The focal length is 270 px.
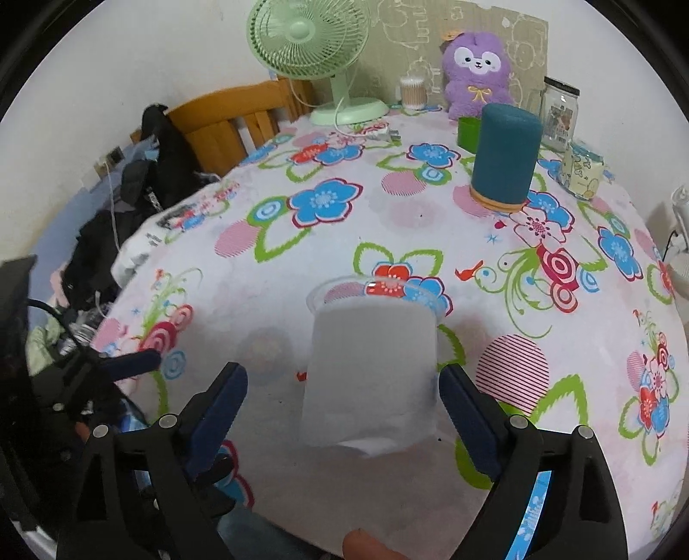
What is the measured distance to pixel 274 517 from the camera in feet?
0.381

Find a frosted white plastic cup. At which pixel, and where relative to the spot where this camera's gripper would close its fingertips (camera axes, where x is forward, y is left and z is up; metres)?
[372,366], offset (-0.023, -0.011, 0.007)

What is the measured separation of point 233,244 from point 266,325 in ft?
0.394

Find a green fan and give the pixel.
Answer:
(310, 47)

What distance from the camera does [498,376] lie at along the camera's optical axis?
0.482 feet

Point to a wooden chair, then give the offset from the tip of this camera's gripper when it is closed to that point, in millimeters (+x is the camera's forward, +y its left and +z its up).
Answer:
(224, 125), offset (536, 382, 580)

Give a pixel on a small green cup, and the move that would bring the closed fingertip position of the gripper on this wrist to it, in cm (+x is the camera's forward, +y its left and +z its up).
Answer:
(469,131), offset (16.4, -17.9, 26.9)

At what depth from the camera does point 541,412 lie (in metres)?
0.125

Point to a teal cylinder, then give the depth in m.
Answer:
(504, 159), 0.191 m

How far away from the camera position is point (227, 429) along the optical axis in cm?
8.5

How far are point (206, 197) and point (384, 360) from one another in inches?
14.98

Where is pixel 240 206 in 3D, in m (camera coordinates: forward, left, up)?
(0.315, 0.134, 0.115)

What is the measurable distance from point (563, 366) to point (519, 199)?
0.171 meters

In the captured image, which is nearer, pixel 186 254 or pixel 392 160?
pixel 186 254

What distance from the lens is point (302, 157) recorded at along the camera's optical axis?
0.372 m

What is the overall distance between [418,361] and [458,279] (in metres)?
0.112

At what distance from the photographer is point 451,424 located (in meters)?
0.137

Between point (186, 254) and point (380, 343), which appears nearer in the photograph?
point (380, 343)

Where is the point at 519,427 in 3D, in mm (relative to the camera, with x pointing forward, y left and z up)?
(62, -55, -41)

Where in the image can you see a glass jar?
(559, 114)

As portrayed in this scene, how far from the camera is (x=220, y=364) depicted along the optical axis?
0.611 ft

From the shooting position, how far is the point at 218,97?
0.567m

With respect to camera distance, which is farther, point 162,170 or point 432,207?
point 162,170
